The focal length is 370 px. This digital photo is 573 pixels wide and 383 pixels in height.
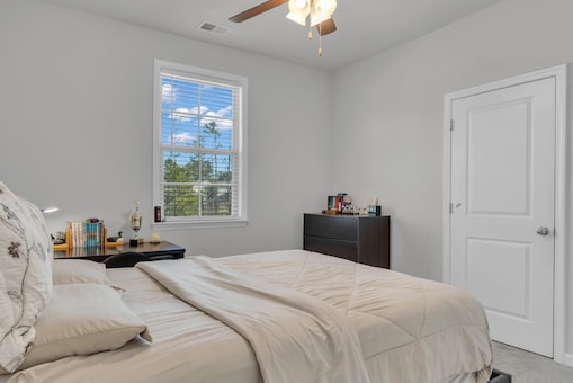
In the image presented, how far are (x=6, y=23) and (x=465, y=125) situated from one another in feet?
13.1

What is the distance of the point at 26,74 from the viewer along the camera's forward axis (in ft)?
9.74

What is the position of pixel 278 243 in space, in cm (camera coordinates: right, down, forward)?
(-10, 63, 440)

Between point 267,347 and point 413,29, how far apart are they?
3.54 meters

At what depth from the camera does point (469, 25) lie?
350cm

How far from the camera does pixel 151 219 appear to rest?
352cm

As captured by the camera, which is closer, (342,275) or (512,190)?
(342,275)

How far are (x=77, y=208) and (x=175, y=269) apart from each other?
64.1 inches

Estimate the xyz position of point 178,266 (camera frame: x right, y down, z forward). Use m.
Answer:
(-0.66, 0.46, 2.19)

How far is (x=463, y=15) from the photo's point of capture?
11.4 feet

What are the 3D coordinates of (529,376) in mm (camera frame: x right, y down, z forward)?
(1624, 1248, 2573)

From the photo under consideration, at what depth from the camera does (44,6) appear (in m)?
3.06

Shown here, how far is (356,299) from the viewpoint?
167 cm

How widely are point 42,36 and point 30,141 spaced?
0.89 metres

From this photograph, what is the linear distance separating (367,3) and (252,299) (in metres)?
2.73

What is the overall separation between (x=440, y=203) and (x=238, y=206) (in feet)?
6.83

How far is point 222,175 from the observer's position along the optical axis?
161 inches

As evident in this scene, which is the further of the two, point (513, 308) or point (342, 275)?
point (513, 308)

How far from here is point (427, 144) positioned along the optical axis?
3831 mm

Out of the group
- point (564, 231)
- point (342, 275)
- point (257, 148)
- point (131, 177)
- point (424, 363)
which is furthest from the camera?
point (257, 148)

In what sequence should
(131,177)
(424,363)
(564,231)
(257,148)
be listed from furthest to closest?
1. (257,148)
2. (131,177)
3. (564,231)
4. (424,363)

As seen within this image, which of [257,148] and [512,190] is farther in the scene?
[257,148]

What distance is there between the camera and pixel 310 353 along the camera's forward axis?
3.98 ft
